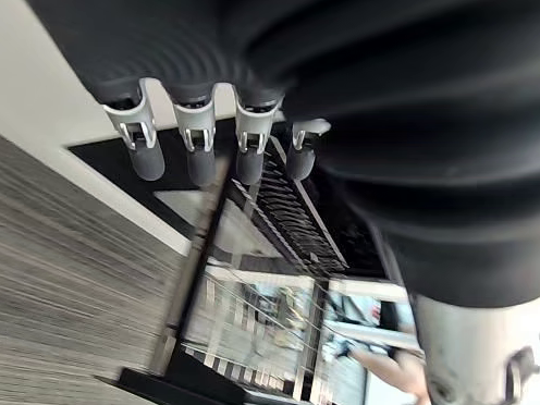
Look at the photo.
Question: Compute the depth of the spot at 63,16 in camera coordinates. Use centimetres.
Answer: 7 centimetres

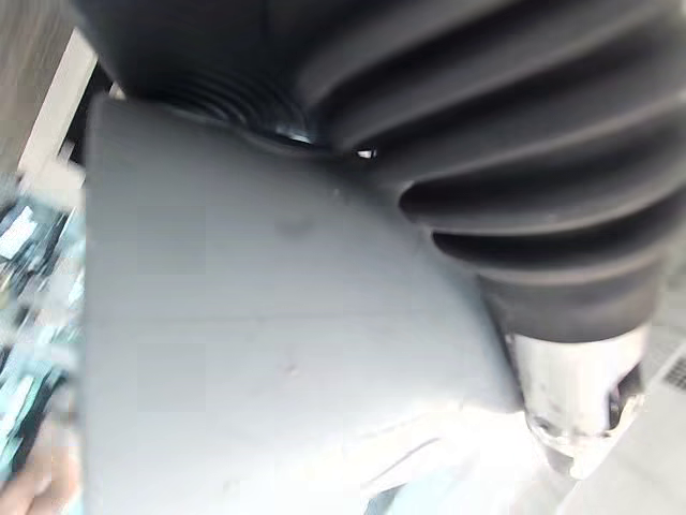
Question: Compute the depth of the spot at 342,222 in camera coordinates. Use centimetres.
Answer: 7 centimetres

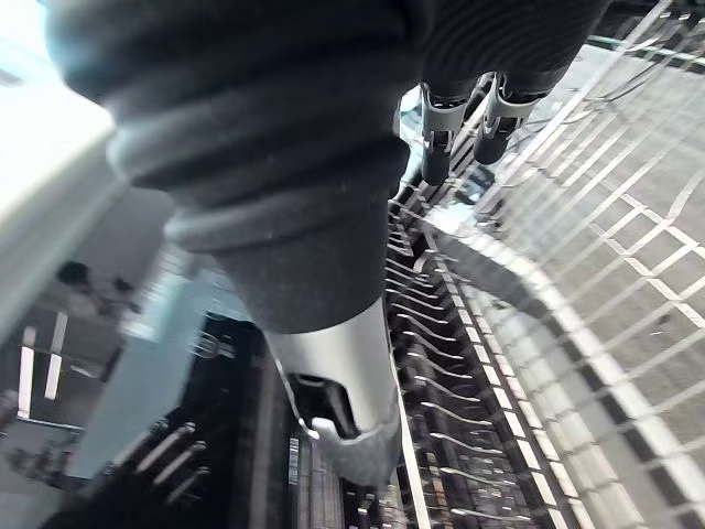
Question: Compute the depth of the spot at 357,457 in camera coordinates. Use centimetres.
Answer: 9 centimetres

